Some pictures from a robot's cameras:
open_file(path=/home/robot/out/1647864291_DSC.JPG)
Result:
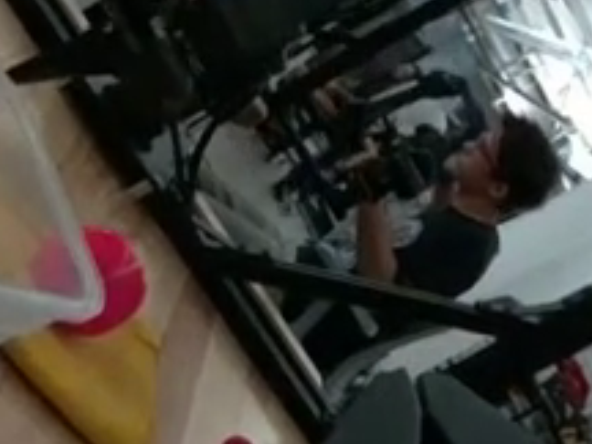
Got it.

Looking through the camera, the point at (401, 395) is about 10 cm away.
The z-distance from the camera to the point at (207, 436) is 61 cm.
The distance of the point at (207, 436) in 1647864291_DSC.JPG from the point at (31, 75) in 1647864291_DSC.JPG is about 26 cm.
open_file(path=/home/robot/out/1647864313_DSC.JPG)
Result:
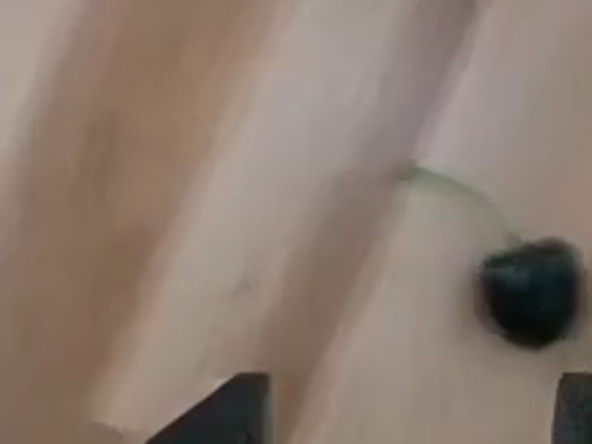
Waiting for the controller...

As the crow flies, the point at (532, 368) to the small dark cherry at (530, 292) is 2 cm.
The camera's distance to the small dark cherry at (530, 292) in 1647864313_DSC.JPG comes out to 20 cm.
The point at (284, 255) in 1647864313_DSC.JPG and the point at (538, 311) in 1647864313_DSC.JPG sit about 6 cm from each other.
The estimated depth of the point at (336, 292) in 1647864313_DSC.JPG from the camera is 21 cm.
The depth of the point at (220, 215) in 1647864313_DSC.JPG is 21 cm.
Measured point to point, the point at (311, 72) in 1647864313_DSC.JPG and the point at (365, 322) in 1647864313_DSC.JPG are 6 cm apart.
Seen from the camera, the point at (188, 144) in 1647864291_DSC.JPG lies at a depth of 82 cm.
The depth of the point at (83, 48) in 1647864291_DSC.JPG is 55 cm.
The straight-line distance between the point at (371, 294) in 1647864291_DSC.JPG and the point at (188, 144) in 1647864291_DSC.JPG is 22 cm.
